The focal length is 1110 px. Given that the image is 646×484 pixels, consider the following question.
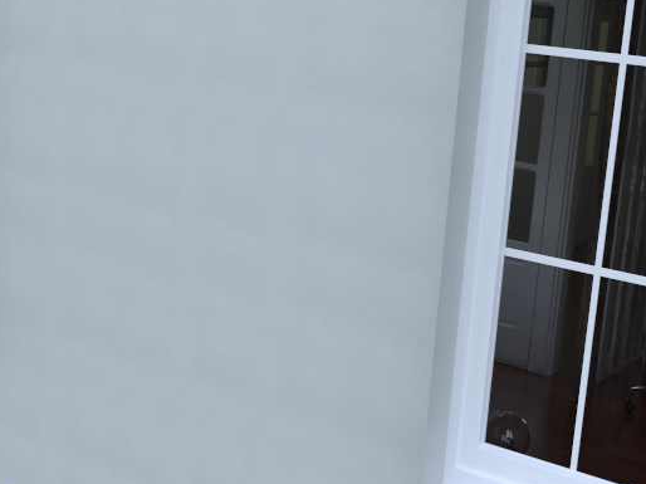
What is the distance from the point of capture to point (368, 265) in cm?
338

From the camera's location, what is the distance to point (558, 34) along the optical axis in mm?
5933

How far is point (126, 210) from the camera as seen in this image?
13.0 ft

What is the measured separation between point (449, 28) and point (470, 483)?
1280mm

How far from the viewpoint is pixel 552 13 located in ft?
19.5

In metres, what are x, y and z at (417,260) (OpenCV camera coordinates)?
(0.28, 0.06, 3.27)

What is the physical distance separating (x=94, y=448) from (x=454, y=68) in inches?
81.2

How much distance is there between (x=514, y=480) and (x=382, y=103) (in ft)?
3.75

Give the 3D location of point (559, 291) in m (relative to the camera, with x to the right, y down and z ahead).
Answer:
(1.33, 0.28, 6.17)

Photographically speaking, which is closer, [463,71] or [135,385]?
[463,71]

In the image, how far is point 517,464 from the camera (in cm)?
304

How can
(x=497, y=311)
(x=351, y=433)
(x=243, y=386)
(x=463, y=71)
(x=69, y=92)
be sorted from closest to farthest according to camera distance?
(x=463, y=71) < (x=497, y=311) < (x=351, y=433) < (x=243, y=386) < (x=69, y=92)

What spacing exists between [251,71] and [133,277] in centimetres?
91

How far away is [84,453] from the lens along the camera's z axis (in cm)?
426

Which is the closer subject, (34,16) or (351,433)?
(351,433)

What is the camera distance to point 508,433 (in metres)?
4.80

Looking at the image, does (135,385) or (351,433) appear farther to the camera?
(135,385)

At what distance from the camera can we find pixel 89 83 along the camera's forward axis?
396cm

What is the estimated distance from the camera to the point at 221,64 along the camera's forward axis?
3.60 m

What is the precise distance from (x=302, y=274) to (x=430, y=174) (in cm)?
58

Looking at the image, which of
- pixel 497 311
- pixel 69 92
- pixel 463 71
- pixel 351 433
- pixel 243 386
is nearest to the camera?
pixel 463 71

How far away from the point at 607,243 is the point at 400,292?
275cm

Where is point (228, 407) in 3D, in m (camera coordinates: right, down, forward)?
(-0.32, 0.56, 3.80)
